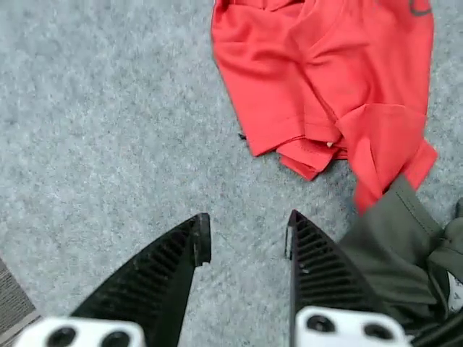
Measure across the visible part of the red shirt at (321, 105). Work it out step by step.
True span ~ 14.4 cm
Edges: (234, 105), (427, 105)
Apparent span = 427 - 234 = 193 px
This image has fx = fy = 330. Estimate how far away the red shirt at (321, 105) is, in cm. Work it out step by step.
Distance = focal length * true span / apparent span = 330 * 14.4 / 193 = 24.6 cm
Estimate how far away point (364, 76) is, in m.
0.254
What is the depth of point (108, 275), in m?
0.267
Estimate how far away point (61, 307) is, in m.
0.270
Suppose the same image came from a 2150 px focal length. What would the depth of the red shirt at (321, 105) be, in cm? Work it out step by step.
Distance = focal length * true span / apparent span = 2150 * 14.4 / 193 = 160.4 cm
